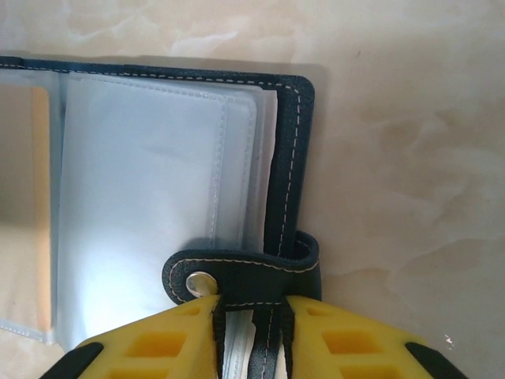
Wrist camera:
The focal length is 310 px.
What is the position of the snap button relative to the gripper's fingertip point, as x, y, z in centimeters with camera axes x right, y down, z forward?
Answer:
(-1.6, -0.9, -0.4)
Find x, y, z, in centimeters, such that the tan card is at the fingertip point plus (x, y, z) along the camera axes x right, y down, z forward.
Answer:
(-7.9, -3.4, 1.3)
